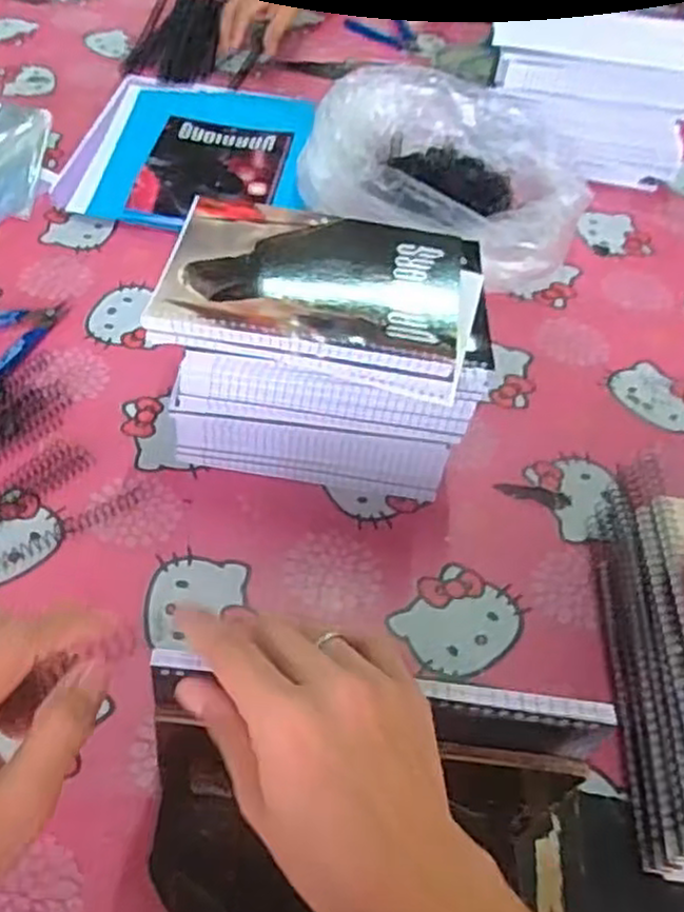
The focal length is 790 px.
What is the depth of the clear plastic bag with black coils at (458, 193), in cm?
78.7
